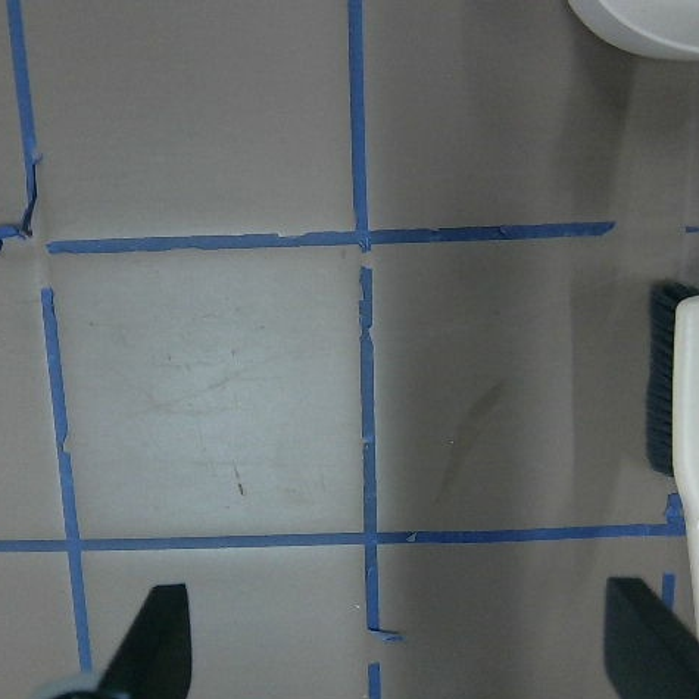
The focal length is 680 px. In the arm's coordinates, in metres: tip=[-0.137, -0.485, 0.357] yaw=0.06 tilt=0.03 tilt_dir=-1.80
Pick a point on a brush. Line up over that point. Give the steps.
Brush: at (693, 323)
Spot straight below the gripper: (362, 365)
Offset right in the picture ≈ 0.222 m
Offset up in the picture ≈ 0.035 m
Picture right, in the arm's axes = (cos(yaw), sin(yaw)) = (cos(0.06), sin(0.06)) = (0.998, 0.060)
Picture up, in the arm's axes = (-sin(yaw), cos(yaw)) = (-0.060, 0.998)
Move = offset right × picture right + offset up × picture up = 0.222 × (0.998, 0.060) + 0.035 × (-0.060, 0.998) = (0.219, 0.048) m
New position = tip + move = (-0.137, -0.485) + (0.219, 0.048) = (0.082, -0.437) m
Length of the move = √(0.219² + 0.048²) = 0.224 m
Lined up before moving (within 0.02 m)? 0.224 ≥ 0.02, so no
